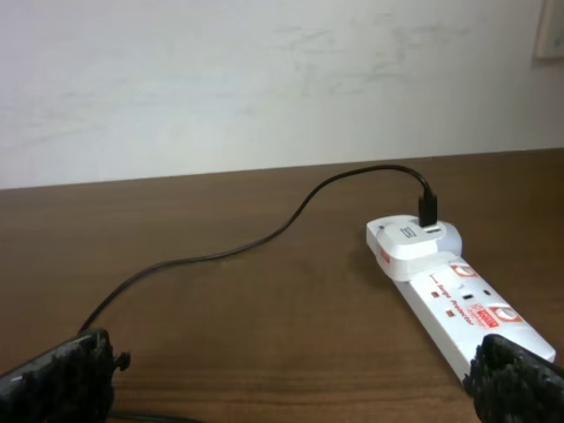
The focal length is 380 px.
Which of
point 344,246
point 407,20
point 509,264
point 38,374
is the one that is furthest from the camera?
point 407,20

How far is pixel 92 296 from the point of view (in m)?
0.39

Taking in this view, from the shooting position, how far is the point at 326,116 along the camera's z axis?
58.1cm

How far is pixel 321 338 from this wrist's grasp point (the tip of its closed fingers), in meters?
0.23

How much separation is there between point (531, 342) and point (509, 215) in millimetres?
220

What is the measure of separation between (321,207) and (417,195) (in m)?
0.13

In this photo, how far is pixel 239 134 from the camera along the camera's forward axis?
1.979 ft

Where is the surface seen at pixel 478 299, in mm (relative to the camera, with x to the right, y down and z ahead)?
(155, 69, 293)

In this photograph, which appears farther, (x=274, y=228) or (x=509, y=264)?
(x=274, y=228)

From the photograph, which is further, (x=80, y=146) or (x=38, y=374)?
(x=80, y=146)

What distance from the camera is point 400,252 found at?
12.40 inches

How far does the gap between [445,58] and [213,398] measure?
0.52 m

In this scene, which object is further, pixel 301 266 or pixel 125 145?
pixel 125 145

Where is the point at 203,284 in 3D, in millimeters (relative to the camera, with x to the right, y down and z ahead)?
(-78, 74, 389)

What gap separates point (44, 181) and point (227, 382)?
55.4 centimetres

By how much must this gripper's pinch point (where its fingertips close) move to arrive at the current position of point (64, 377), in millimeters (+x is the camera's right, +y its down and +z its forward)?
(-47, -2, -18)

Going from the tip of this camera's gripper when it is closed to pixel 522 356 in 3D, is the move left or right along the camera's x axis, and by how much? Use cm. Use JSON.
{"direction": "right", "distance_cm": 4.5}

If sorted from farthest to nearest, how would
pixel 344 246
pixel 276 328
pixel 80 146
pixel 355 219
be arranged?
pixel 80 146, pixel 355 219, pixel 344 246, pixel 276 328

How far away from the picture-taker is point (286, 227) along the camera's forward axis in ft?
1.52

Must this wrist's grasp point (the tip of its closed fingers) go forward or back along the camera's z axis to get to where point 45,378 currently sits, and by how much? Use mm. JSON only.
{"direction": "back", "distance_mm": 23}

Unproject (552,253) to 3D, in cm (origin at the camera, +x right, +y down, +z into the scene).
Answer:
(27.1, 4.2, 36.7)

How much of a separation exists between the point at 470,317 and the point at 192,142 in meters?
0.48

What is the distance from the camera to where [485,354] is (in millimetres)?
89

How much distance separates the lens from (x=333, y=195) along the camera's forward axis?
1.712 ft

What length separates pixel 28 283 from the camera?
1.395 ft

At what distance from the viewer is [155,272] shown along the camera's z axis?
417 millimetres
